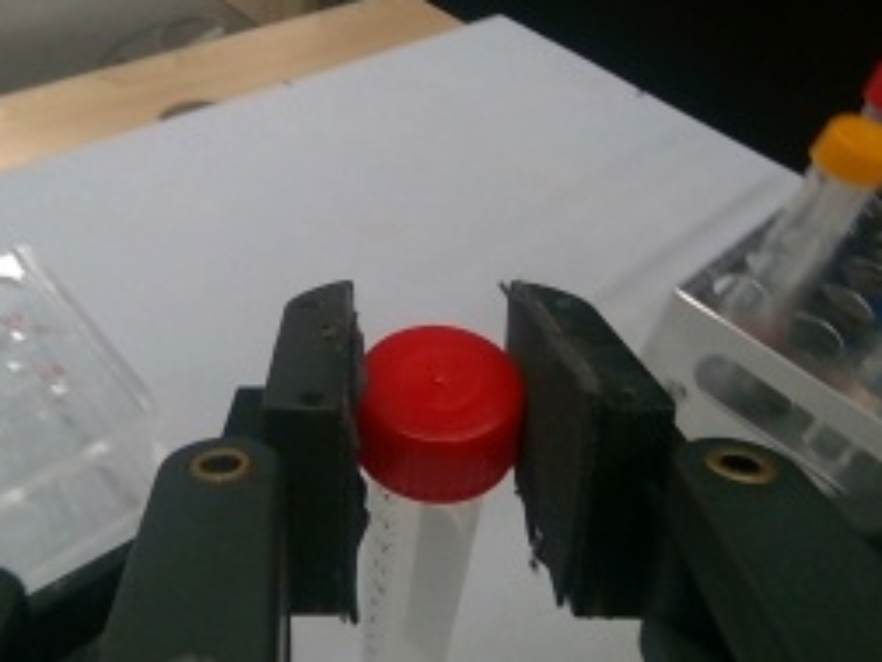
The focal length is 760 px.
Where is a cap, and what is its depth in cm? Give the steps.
Position in the image: (855, 148)
Opposite edges: (842, 180), (870, 124)
Size in pixels = √((870 - 842)² + (180 - 124)²) = 63 px
Physical size ≈ 1.8 cm
Depth = focal length · physical size / size in pixels = 760 · 1.8 / 63 = 21.7 cm
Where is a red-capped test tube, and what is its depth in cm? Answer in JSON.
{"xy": [442, 394], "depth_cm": 9.1}
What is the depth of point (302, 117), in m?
0.435
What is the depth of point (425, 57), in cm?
49.9
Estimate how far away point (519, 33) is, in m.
0.541
